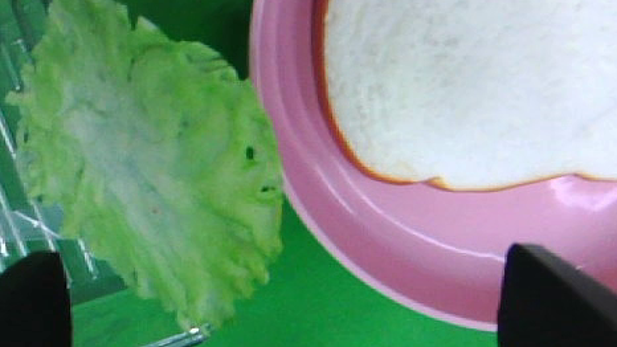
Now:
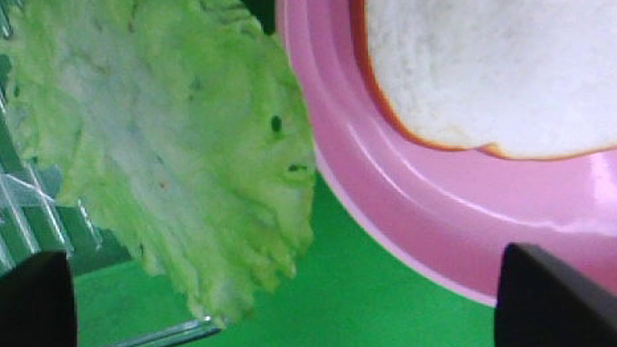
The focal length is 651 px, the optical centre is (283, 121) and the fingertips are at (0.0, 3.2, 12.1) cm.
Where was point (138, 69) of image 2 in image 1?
[135, 112]
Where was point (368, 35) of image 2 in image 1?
[328, 85]
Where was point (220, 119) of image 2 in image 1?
[203, 151]
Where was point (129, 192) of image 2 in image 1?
[125, 221]
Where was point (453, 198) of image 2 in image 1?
[407, 230]
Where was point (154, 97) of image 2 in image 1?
[148, 135]
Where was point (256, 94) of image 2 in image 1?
[233, 129]
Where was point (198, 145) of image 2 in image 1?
[185, 173]
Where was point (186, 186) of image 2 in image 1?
[174, 210]
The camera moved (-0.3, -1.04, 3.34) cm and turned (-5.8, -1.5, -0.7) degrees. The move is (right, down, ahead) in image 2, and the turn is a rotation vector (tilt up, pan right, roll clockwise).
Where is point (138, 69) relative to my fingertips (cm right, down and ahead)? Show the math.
Match in image 1: (135, 112)
Lens distortion: small
With the camera's turn undone = (135, 112) rotated by (5.8, 1.5, 0.7) degrees = (152, 44)
Shift in y = 44 - 69 = -25 px
Pixels from centre = 44 - 121 = -77 px
Depth = (focal length · move down - pixels from centre · move ahead) / shift = (651 · (-1.04) - (-77) · 3.34) / (-25) = (-677.04 - (-257.18)) / (-25) = -419.86 / (-25) = 16.8 cm
Right of the camera = (x - centre x) · depth / focal length = (138 - 283) · 16.8 / 651 = -3.7 cm
Down from the camera = (y - centre y) · depth / focal length = (69 - 121) · 16.8 / 651 = -1.3 cm
Offset = (right, down, depth) - fingertips = (-3.7, -1.3, 16.8) - (0.0, 3.2, 12.1) = (-3.7, -4.5, 4.7) cm
Between the fingers? no
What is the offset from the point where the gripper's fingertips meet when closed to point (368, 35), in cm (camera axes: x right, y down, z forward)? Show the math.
Match in image 1: (328, 85)
Lens distortion: small
With the camera's turn undone = (328, 85) rotated by (5.8, 1.5, 0.7) degrees = (347, 19)
Shift in x = 347 - 368 = -21 px
Pixels from centre = 347 - 283 = 64 px
Depth = (focal length · move right - pixels from centre · move ahead) / shift = (651 · (-0.3) - 64 · 3.34) / (-21) = (-195.3 - 213.76) / (-21) = -409.06 / (-21) = 19.5 cm
Right of the camera = (x - centre x) · depth / focal length = (368 - 283) · 19.5 / 651 = 2.5 cm
Down from the camera = (y - centre y) · depth / focal length = (35 - 121) · 19.5 / 651 = -2.6 cm
Offset = (right, down, depth) - fingertips = (2.5, -2.6, 19.5) - (0.0, 3.2, 12.1) = (2.5, -5.8, 7.4) cm
Between the fingers? no
